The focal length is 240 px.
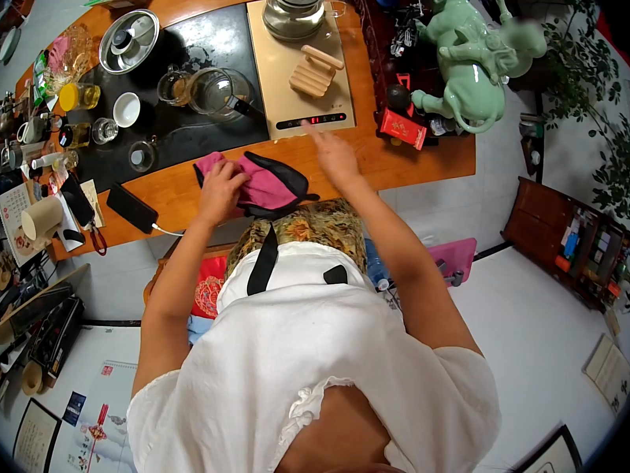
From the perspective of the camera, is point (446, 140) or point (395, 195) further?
point (395, 195)

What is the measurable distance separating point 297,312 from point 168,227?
480 mm

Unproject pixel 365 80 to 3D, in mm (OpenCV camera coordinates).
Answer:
(129, -377, 495)

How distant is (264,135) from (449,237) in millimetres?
1495

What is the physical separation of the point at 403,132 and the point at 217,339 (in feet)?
1.631

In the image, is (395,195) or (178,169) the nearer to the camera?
(178,169)

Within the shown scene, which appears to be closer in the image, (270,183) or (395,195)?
(270,183)

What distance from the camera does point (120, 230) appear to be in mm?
529

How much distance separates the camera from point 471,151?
57.9 centimetres

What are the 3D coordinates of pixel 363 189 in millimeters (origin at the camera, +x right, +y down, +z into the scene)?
(90, -86, 434)

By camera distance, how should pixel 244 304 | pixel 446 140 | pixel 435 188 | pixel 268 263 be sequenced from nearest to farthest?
1. pixel 244 304
2. pixel 268 263
3. pixel 446 140
4. pixel 435 188

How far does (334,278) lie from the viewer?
371 mm

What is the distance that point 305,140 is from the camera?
0.527 meters

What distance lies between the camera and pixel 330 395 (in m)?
0.207

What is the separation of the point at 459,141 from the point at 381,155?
24.9cm

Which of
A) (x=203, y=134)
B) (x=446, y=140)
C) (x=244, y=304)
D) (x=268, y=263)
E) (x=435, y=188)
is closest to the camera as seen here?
(x=244, y=304)

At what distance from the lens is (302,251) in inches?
17.34

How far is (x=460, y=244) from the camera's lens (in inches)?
52.84

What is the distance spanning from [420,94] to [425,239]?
4.002 feet

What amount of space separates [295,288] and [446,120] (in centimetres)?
45.3

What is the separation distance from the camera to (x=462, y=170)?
0.598m

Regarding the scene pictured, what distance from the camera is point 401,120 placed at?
442mm

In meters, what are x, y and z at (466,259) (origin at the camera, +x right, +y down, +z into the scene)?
(1.018, 0.164, 1.385)
